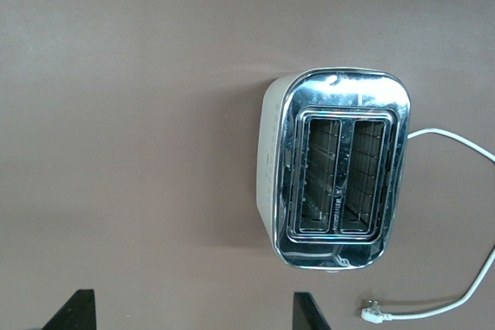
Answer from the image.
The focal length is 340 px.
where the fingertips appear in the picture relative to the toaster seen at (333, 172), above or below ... below
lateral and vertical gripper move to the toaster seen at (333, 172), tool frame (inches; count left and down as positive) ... (-5.9, -1.5)
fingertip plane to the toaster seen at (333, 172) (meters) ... 0.241
